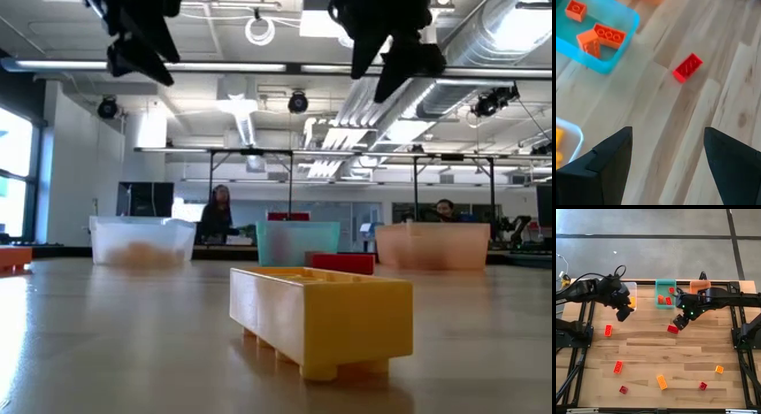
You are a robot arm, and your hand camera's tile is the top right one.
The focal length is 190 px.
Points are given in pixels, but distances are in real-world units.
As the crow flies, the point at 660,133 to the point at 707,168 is 4.5 inches.
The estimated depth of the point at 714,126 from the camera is 15.3 inches.
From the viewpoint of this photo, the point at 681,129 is 14.5 inches away.
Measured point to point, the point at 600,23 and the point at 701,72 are 9.8 inches apart.
